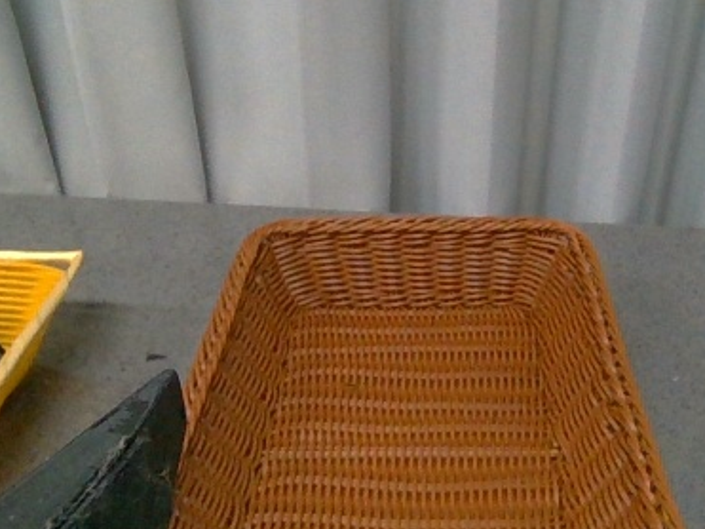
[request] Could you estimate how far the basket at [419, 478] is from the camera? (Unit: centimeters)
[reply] About 42.3 cm
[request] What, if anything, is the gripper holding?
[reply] Nothing that can be seen
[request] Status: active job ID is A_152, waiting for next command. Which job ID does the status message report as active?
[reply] A_152
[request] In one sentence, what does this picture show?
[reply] It shows an empty brown woven basket on a grey surface in front of a pale curtain, with part of a yellow container to the left.
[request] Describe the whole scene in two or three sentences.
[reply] An empty brown woven basket sits on a grey surface, with pale grey curtains hanging behind it. Part of a yellow container shows at the left edge, and a dark, worn gripper finger reaches in from the lower left.
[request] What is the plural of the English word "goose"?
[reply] The plural of "goose" is "geese".
